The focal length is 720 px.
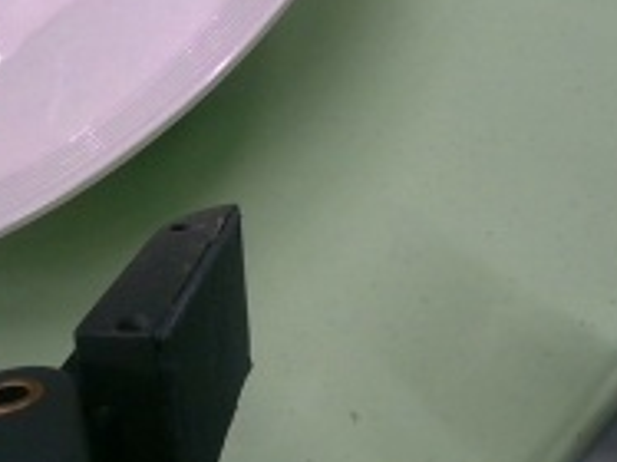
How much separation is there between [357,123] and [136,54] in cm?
9.3

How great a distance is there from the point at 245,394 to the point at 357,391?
0.080 feet

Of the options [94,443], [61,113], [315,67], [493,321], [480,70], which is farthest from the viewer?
[61,113]

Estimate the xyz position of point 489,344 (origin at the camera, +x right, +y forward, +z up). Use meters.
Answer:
(0.033, 0.127, -0.021)

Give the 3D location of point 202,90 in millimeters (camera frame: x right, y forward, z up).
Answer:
(-21, 149, 28)

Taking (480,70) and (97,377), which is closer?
(97,377)

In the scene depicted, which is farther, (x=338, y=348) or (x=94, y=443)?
(x=338, y=348)

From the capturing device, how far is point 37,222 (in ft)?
0.678

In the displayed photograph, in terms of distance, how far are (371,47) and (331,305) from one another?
0.077 metres

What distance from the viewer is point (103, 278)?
18.2cm

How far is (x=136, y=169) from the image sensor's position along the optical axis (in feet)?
0.663

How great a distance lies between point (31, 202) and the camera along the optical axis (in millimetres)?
156

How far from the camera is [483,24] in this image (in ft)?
0.582

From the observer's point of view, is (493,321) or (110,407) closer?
(110,407)

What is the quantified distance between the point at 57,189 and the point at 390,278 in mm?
71

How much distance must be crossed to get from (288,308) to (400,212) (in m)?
0.032

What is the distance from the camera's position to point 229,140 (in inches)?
7.58

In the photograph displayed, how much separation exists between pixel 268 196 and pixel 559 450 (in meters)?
0.093

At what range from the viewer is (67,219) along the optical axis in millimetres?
202

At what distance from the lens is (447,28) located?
0.182 metres

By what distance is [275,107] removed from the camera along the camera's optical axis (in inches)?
7.60

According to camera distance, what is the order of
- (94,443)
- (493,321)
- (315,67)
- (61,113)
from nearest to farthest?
(94,443)
(493,321)
(315,67)
(61,113)

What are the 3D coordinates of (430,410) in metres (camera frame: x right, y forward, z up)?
(0.022, 0.125, -0.032)
